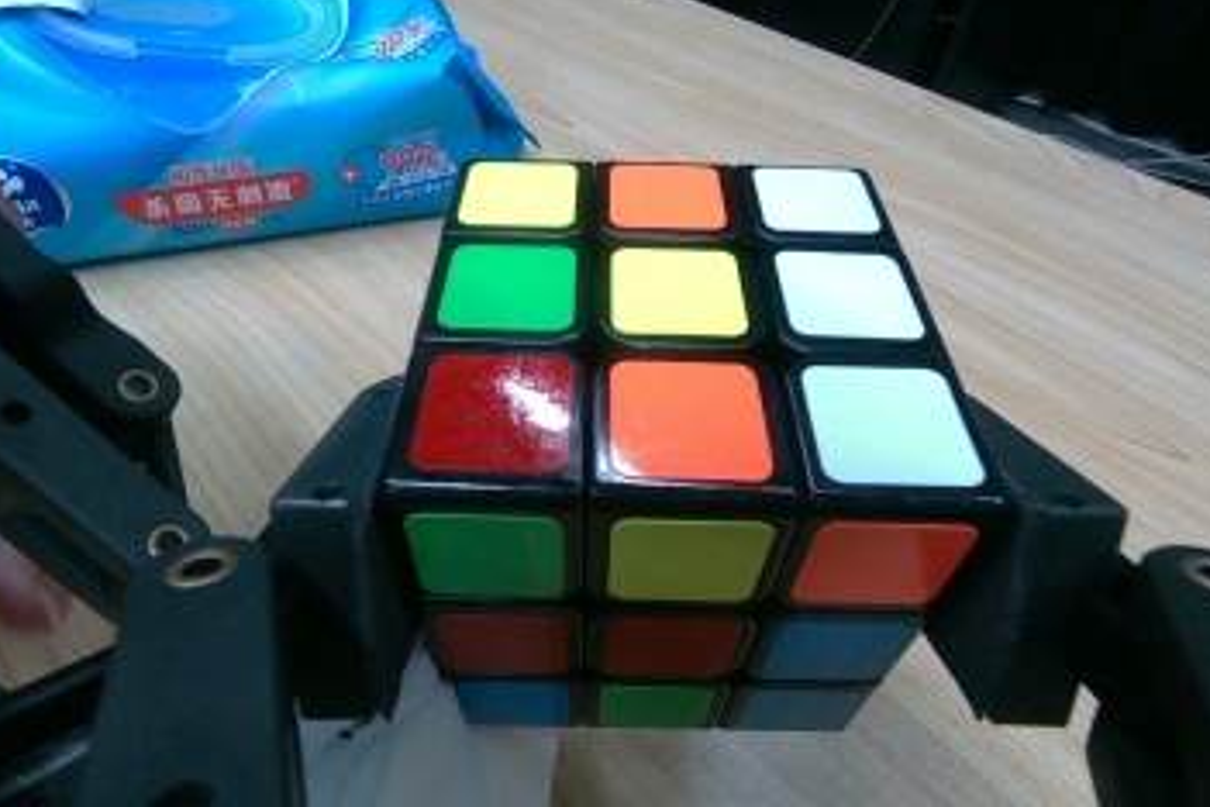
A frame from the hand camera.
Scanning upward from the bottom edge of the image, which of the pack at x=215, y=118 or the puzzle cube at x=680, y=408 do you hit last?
the pack

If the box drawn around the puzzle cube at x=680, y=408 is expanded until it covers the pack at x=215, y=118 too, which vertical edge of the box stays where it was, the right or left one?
right

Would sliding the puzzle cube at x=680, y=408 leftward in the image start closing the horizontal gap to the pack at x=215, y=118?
yes

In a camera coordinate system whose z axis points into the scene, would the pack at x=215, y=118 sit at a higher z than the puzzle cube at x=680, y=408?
yes

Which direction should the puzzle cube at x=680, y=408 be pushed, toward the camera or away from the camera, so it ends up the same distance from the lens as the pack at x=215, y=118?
away from the camera

